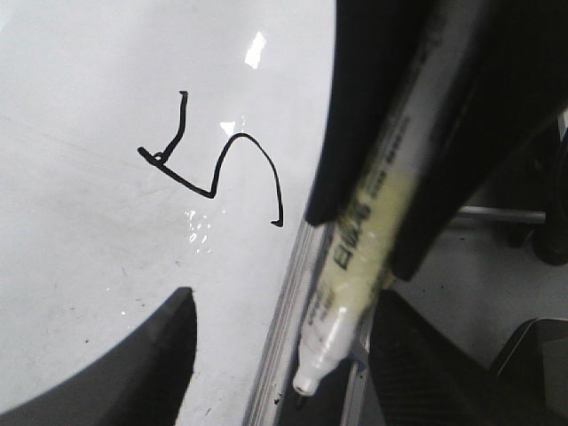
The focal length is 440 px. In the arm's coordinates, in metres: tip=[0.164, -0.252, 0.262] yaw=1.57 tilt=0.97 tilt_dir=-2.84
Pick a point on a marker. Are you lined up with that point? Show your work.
Marker: pixel (356, 271)
Where the gripper would land if lowered straight down: (309, 339)
Error right in the image ≈ 0.019 m
Error up in the image ≈ 0.014 m
Image right, in the arm's axes = (cos(yaw), sin(yaw)) = (cos(1.57), sin(1.57)) = (0.001, 1.000)
Image up, in the arm's axes = (-sin(yaw), cos(yaw)) = (-1.000, 0.001)
Move = error right * image right + error up * image up = 0.019 * (0.001, 1.000) + 0.014 * (-1.000, 0.001) = (-0.014, 0.019) m
Goal = tip + move = (0.164, -0.252) + (-0.014, 0.019) = (0.150, -0.233) m
Distance to move = sqrt((-0.014)^2 + 0.019^2) = 0.024 m
Lined up (within 0.02 m)? 0.024 >= 0.02, so no
